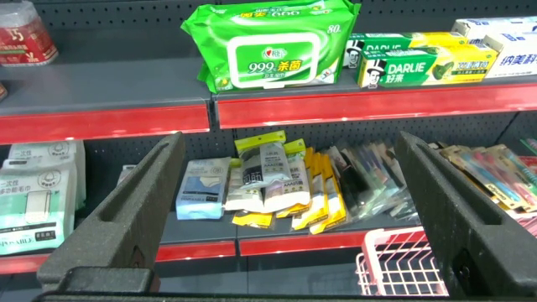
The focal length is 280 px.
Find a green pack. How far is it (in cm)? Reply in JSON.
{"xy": [271, 43], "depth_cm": 32.6}
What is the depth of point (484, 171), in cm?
75.6
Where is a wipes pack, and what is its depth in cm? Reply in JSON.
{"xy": [38, 179], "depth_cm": 64.5}
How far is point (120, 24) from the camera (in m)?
0.562
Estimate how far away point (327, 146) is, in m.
0.825
